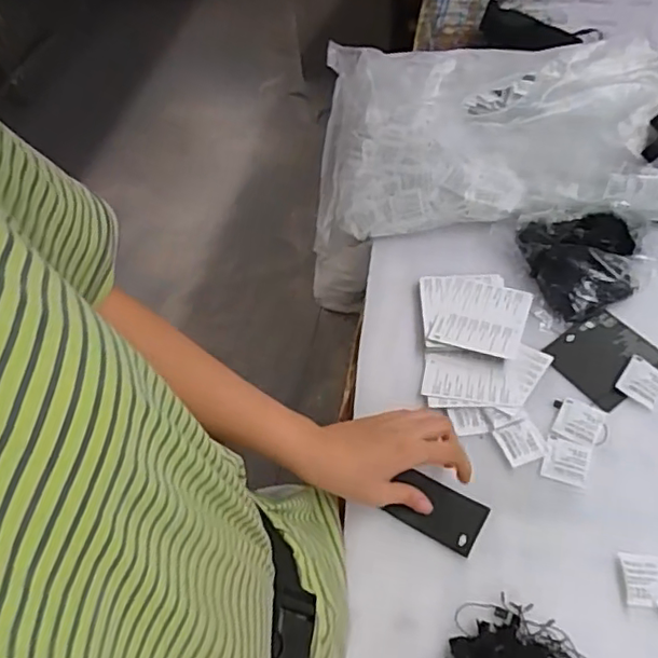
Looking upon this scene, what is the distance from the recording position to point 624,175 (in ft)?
2.357

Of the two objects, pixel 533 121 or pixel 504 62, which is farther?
pixel 504 62

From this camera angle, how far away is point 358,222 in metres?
0.768

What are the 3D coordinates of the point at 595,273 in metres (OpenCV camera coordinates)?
(0.283, -0.059, 0.668)

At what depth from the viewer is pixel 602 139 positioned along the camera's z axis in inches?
29.47

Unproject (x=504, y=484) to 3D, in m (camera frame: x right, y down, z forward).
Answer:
(0.157, 0.139, 0.569)

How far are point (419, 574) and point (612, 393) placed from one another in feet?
0.850

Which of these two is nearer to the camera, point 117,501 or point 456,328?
point 117,501

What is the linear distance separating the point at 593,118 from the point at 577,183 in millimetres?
106

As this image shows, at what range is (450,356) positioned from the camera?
654 millimetres

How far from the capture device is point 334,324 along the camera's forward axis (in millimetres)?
1626

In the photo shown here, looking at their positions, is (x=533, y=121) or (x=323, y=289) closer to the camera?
(x=533, y=121)

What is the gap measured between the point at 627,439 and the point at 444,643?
0.253 meters

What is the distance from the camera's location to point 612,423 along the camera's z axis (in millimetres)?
600

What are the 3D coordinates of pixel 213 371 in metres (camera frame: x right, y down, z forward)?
(-0.088, 0.032, 0.478)

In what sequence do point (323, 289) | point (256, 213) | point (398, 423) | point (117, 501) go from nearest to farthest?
point (117, 501) < point (398, 423) < point (323, 289) < point (256, 213)

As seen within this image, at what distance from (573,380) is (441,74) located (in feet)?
1.541

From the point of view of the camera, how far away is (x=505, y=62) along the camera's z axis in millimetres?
865

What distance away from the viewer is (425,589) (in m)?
0.525

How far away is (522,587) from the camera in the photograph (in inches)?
20.51

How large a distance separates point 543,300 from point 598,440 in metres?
0.165

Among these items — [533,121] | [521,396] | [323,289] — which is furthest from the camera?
[323,289]

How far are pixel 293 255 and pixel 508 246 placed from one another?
111.3 cm
